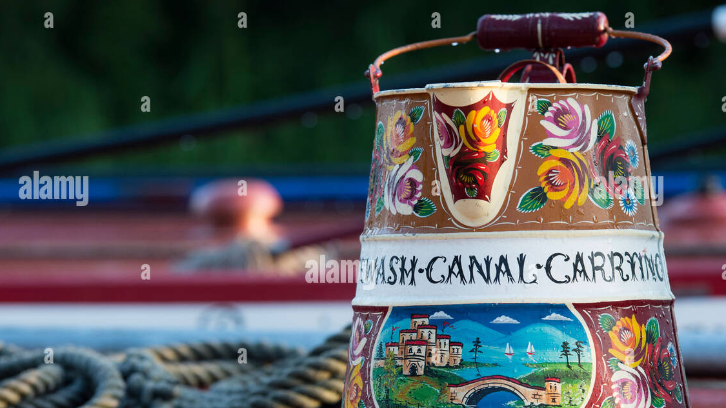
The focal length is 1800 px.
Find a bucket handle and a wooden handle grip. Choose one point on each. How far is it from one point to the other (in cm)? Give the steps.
Bucket handle: pixel (473, 33), depth ≈ 144.3 cm
Wooden handle grip: pixel (542, 31), depth ≈ 138.2 cm
Gap in the image plane ≈ 4.9 cm
Depth gap = 144.3 − 138.2 = 6.1 cm
Total distance = √(gap in the image plane² + depth gap²) = √(4.9² + 6.1²) = 7.8 cm
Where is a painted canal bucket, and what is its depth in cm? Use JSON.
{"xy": [514, 281], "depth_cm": 130.7}
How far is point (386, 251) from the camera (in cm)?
135.7
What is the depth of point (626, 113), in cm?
135.8
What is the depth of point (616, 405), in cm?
131.4
